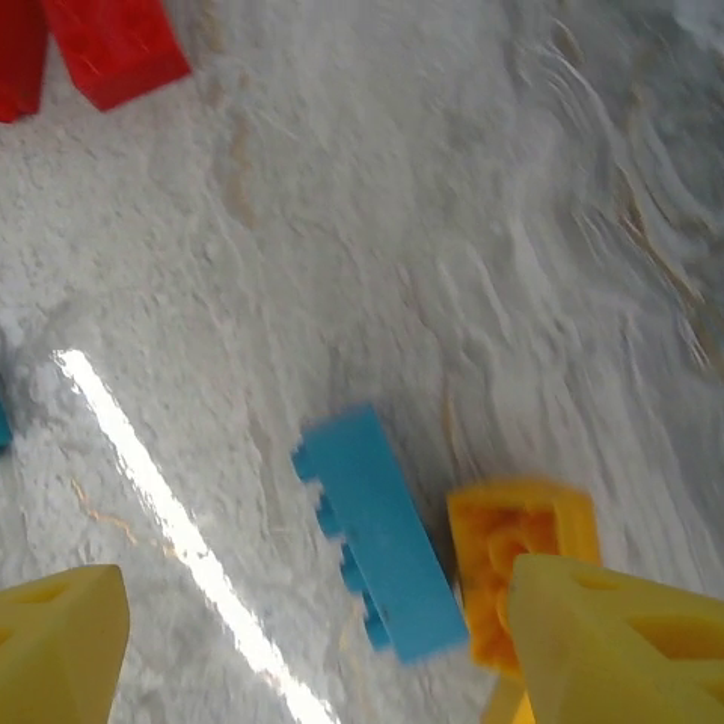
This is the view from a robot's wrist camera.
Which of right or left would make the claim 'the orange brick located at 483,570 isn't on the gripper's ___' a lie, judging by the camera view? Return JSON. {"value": "right"}
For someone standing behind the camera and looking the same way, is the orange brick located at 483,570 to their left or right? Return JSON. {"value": "right"}
